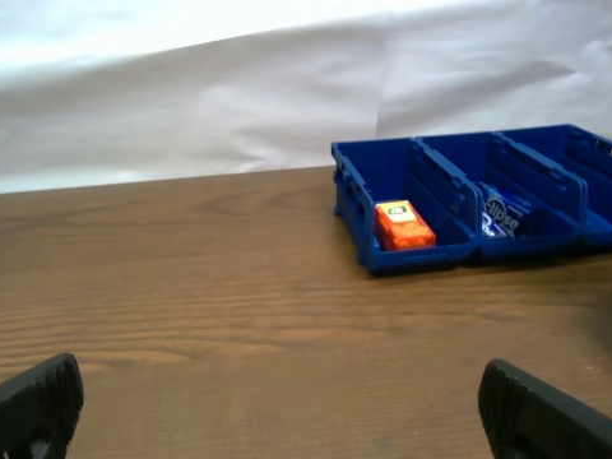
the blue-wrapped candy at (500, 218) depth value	17.1 in
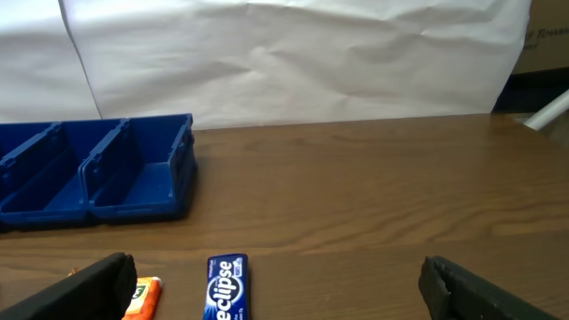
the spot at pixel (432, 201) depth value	15.7 in
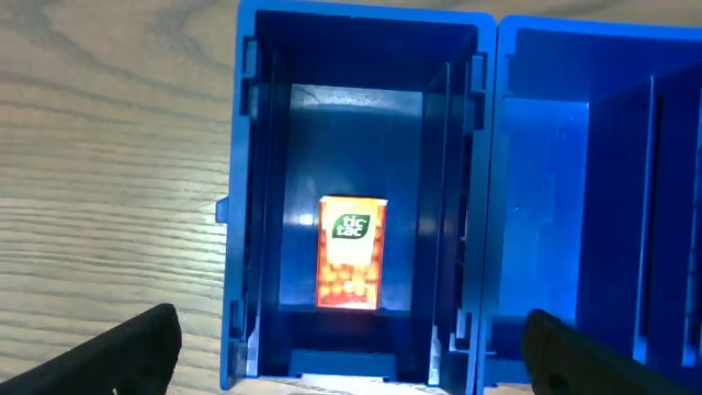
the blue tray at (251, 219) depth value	5.5 in
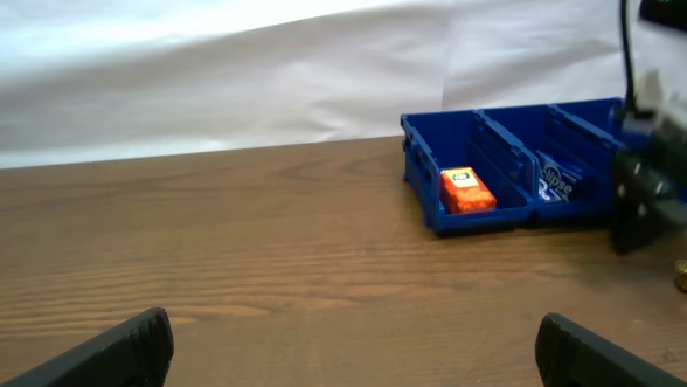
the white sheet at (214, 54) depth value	21.2 in
